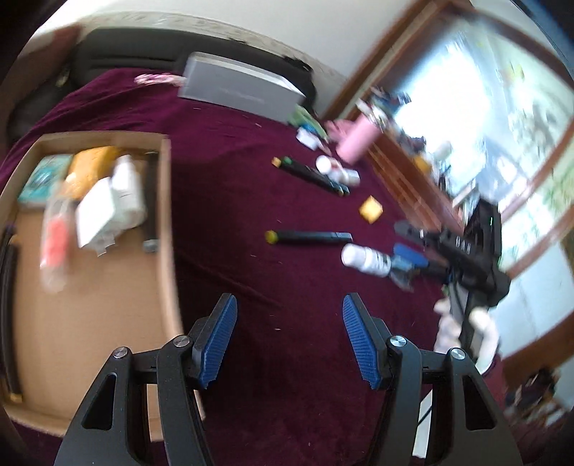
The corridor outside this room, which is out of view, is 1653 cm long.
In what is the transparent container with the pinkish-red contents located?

The transparent container is located inside the open brown box.

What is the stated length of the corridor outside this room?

The stated length of the corridor is 1653 cm.

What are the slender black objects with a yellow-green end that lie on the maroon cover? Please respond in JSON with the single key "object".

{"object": "markers"}

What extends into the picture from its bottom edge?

A pair of black gripper jaws with blue tips extends from the bottom edge.

At what distance from the camera does the shallow tray at (166,201) appear? Report lengths in inches.

6.7

